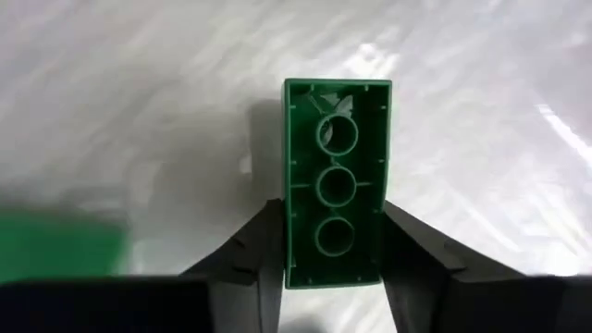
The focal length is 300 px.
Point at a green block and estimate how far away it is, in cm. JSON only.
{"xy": [336, 109], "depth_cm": 9.1}
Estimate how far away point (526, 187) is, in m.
0.16
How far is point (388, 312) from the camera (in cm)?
13.9
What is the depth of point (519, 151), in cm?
15.9
